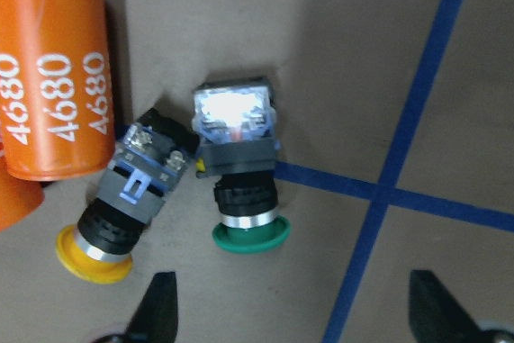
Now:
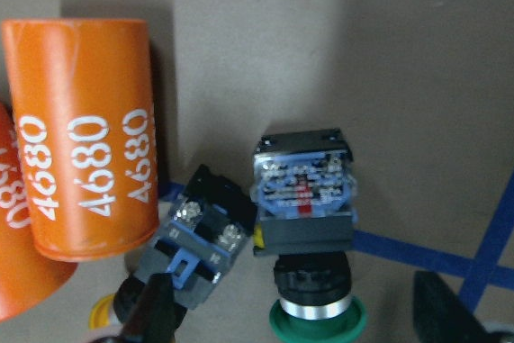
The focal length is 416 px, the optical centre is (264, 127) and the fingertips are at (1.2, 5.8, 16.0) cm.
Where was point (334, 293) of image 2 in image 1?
[263, 205]
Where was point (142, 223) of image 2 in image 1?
[101, 151]
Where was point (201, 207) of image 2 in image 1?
[151, 136]
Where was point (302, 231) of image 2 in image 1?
[235, 154]
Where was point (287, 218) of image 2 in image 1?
[222, 143]
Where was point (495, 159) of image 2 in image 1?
[389, 100]
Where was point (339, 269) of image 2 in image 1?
[266, 187]
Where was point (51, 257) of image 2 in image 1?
[24, 177]
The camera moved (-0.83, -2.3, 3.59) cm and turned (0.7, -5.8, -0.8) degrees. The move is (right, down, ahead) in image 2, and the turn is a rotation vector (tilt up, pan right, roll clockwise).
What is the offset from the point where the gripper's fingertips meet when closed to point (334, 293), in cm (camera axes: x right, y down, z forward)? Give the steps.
Same point in image 1: (263, 205)
Lens distortion: small
Without the rotation = (263, 205) rotated by (-0.7, 5.8, 0.8) degrees = (304, 211)
Parallax in y = 211 - 293 = -82 px
Pixels from centre = 211 - 127 = 84 px
Depth = (focal length * move down - pixels from centre * move ahead) / parallax = (416 * (-2.3) - 84 * 3.59) / (-82) = (-956.8 - 301.56) / (-82) = -1258.36 / (-82) = 15.3 cm
Right of the camera = (x - centre x) * depth / focal length = (334 - 264) * 15.3 / 416 = 2.6 cm
Down from the camera = (y - centre y) * depth / focal length = (293 - 127) * 15.3 / 416 = 6.1 cm
Offset = (right, down, depth) - fingertips = (2.6, 6.1, 15.3) - (1.2, 5.8, 16.0) = (1.4, 0.3, -0.7) cm
Between the fingers? yes
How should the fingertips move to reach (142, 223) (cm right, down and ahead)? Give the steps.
Same point in image 1: (101, 151)
Lens distortion: small
Without the rotation = (101, 151) rotated by (-0.7, 5.8, 0.8) degrees = (147, 153)
Parallax in y = 153 - 223 = -70 px
Pixels from centre = 153 - 127 = 26 px
Depth = (focal length * move down - pixels from centre * move ahead) / parallax = (416 * (-2.3) - 26 * 3.59) / (-70) = (-956.8 - 93.34) / (-70) = -1050.14 / (-70) = 15.0 cm
Right of the camera = (x - centre x) * depth / focal length = (142 - 264) * 15.0 / 416 = -4.4 cm
Down from the camera = (y - centre y) * depth / focal length = (223 - 127) * 15.0 / 416 = 3.5 cm
Offset = (right, down, depth) - fingertips = (-4.4, 3.5, 15.0) - (1.2, 5.8, 16.0) = (-5.6, -2.3, -1.0) cm
Between the fingers? no
